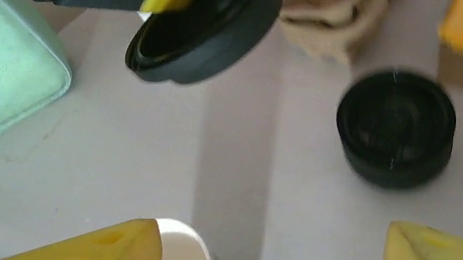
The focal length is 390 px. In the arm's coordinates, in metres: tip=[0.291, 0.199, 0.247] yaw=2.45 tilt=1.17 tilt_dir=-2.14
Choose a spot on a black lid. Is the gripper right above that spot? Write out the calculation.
Black lid: pixel (395, 119)
Going straight down, the gripper lands: below the image
Offset right in the image ~ 0.054 m
Offset up in the image ~ 0.158 m
Image right, in the arm's axes = (cos(yaw), sin(yaw)) = (cos(2.45), sin(2.45)) = (-0.770, 0.638)
Image up, in the arm's axes = (-sin(yaw), cos(yaw)) = (-0.638, -0.770)
Move = offset right * image right + offset up * image up = 0.054 * (-0.770, 0.638) + 0.158 * (-0.638, -0.770) = (-0.142, -0.087) m
Goal = tip + move = (0.291, 0.199) + (-0.142, -0.087) = (0.149, 0.112) m
Distance to move = sqrt((-0.142)**2 + (-0.087)**2) = 0.167 m
Lined up (within 0.02 m)? 0.167 >= 0.02, so no
